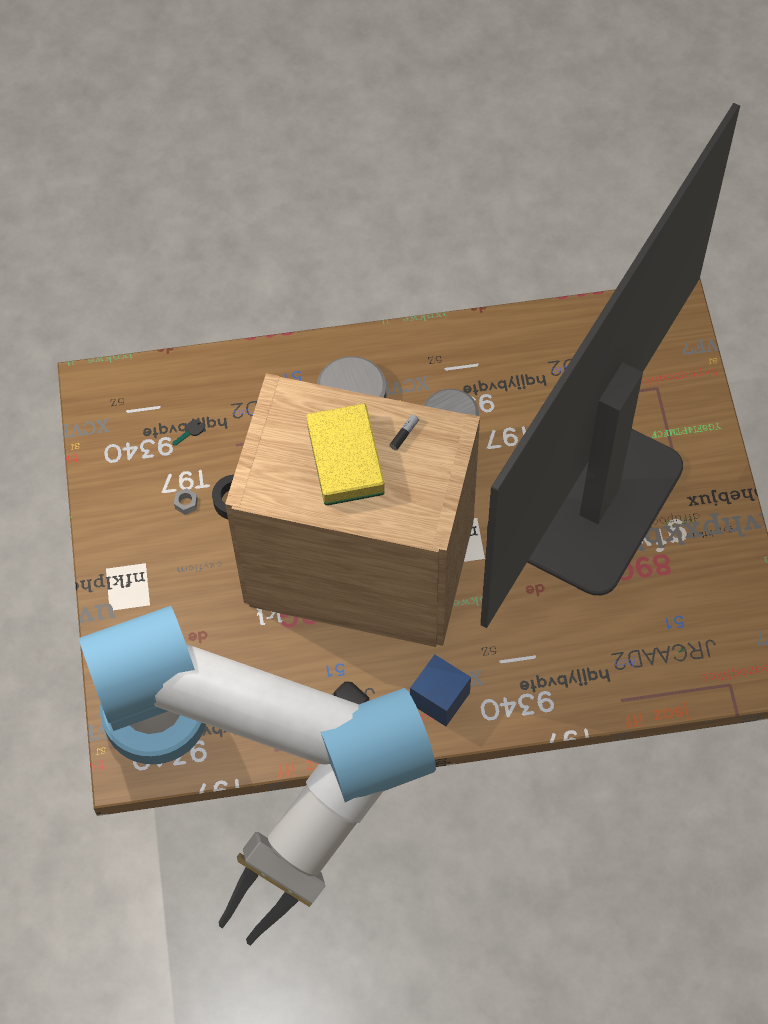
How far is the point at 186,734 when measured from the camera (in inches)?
84.83

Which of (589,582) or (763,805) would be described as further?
(763,805)

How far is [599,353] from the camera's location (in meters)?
1.95

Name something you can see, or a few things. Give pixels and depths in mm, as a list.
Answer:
- battery (404, 432): 2065 mm
- sponge (345, 454): 2035 mm

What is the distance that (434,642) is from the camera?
2225mm

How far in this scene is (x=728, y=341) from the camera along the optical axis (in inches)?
123.10

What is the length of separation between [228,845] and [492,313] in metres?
0.87

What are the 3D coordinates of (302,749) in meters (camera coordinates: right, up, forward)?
(-0.081, -0.237, 1.929)

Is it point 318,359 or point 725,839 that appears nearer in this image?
point 318,359

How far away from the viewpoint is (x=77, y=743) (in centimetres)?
282.9

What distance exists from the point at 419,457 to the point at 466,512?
135 mm

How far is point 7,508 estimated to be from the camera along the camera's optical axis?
9.863 ft

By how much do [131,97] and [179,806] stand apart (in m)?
1.30

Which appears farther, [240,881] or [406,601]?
[406,601]

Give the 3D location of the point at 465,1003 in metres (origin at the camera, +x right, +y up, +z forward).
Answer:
(0.112, -0.674, 2.649)

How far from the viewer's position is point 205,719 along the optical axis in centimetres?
193.5

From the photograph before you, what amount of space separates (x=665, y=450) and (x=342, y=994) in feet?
2.94

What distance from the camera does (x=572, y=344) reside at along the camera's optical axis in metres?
2.42
